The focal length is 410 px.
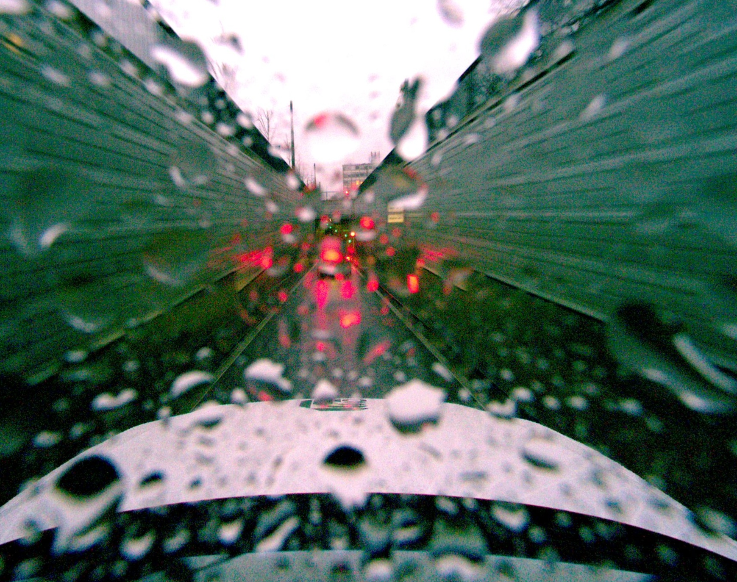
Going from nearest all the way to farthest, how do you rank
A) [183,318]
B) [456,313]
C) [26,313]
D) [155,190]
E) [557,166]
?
1. [26,313]
2. [155,190]
3. [557,166]
4. [183,318]
5. [456,313]

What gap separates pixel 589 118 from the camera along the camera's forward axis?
171 inches

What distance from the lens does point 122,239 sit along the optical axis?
3897 millimetres

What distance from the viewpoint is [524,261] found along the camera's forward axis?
6104mm

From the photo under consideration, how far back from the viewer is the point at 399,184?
1487 cm

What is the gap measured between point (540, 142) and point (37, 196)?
541 cm

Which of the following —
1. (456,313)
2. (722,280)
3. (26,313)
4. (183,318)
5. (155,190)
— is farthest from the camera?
(456,313)

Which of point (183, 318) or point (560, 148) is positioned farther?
point (183, 318)

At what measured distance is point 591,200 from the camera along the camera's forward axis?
4463mm

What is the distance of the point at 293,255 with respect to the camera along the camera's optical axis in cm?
2188

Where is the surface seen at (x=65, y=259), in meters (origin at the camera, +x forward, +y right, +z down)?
(3.02, -2.41, -0.25)

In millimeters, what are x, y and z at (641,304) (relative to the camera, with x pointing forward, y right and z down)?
(3911, 2352, 89)

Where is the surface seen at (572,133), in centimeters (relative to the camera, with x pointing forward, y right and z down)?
(464, 223, -175)

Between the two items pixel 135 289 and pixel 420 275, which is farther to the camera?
pixel 420 275

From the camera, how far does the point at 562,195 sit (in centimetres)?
495

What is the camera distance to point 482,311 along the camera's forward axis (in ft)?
25.8

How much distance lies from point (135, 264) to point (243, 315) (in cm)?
449

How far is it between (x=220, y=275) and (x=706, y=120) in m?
6.93

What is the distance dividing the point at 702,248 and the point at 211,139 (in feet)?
22.6

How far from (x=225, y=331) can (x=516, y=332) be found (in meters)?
4.75

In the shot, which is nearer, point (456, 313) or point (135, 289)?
point (135, 289)

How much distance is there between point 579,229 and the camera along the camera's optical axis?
185 inches

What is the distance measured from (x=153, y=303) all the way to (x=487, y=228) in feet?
17.8
